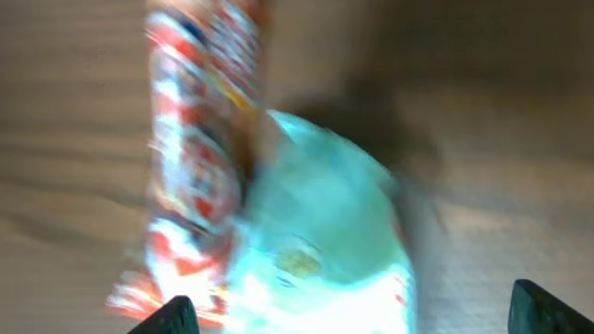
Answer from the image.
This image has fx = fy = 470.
I want to know how far the mint-green packet located at <317, 269> is from the camera.
[A] 220 mm
[B] 135 mm
[C] 83 mm
[D] 359 mm
[B] 135 mm

I need the actual distance from the mint-green packet located at <317, 269> to the point at <445, 84>, not the on-screen one.
[A] 42 mm
[B] 77 mm
[B] 77 mm

At what distance from the camera does the point at <479, 261> appear?
[A] 105 mm
[B] 356 mm
[C] 158 mm
[D] 237 mm
[C] 158 mm

What depth would a depth sensor at the camera report for the point at <442, 244>?
[A] 74 mm
[B] 16 mm
[C] 34 mm
[D] 161 mm
[D] 161 mm

Based on this photo, what's the distance between the point at <203, 6> and the point at <238, 29> in millimeters?
17 mm

Please estimate how far the point at <479, 261> lies from the point at <491, 317>. I need it in millimeters.
20 mm

